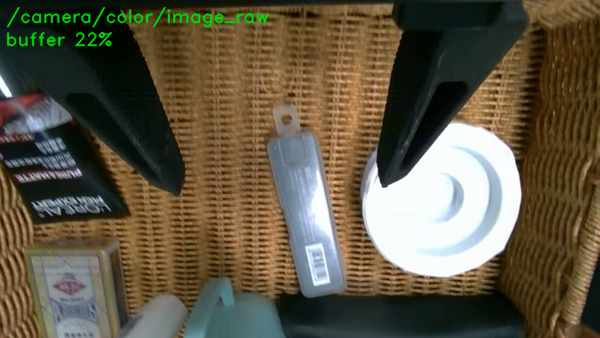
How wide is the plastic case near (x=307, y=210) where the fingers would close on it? About 36 mm across.
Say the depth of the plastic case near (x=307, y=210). 217 mm.
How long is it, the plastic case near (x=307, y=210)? 145 mm end to end.
